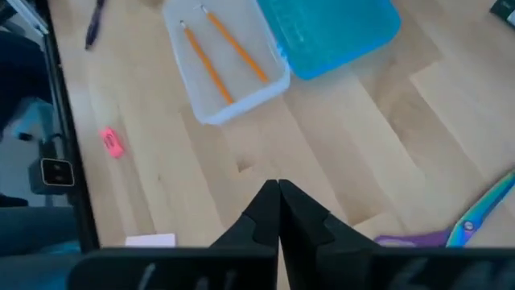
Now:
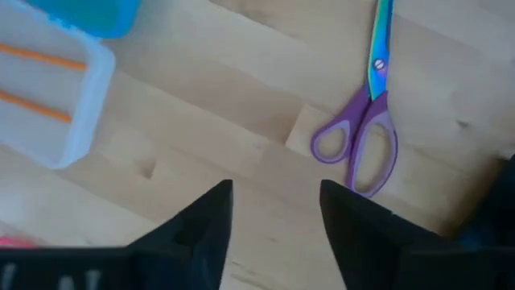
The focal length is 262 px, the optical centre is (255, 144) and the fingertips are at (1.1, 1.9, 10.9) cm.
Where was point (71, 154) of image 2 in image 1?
[212, 119]
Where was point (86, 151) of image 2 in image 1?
[219, 123]
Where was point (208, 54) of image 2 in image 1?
[347, 128]
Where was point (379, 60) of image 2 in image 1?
[470, 222]
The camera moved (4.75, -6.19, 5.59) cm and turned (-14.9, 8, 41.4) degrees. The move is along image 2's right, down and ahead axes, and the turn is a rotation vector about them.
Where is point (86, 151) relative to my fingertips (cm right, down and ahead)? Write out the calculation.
In image 1: (219, 123)
Lens distortion: small
Without the rotation = (219, 123) rotated by (14.9, -8, -41.4) degrees = (151, 101)
Disparity in x = 151 - 86 = 65 px
Pixels from centre = 151 - 255 = -104 px
Depth = (focal length * move right - pixels from centre * move ahead) / disparity = (262 * 4.75 - (-104) * 5.59) / 65 = (1244.5 - (-581.36)) / 65 = 1825.86 / 65 = 28.1 cm
Right of the camera: about -18.4 cm
Down from the camera: about 0.7 cm
Offset = (right, down, depth) - fingertips = (-18.4, 0.7, 28.1) - (1.1, 1.9, 10.9) = (-19.5, -1.2, 17.2) cm
Between the fingers? no
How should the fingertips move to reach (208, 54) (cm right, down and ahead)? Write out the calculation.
In image 1: (347, 128)
Lens distortion: small
Without the rotation = (347, 128) rotated by (14.9, -8, -41.4) degrees = (257, 16)
Disparity in x = 257 - 208 = 49 px
Pixels from centre = 257 - 255 = 2 px
Depth = (focal length * move right - pixels from centre * move ahead) / disparity = (262 * 4.75 - 2 * 5.59) / 49 = (1244.5 - 11.18) / 49 = 1233.32 / 49 = 25.2 cm
Right of the camera = (x - centre x) * depth / focal length = (208 - 255) * 25.2 / 262 = -4.5 cm
Down from the camera = (y - centre y) * depth / focal length = (54 - 144) * 25.2 / 262 = -8.7 cm
Offset = (right, down, depth) - fingertips = (-4.5, -8.7, 25.2) - (1.1, 1.9, 10.9) = (-5.6, -10.6, 14.3) cm
Between the fingers? no
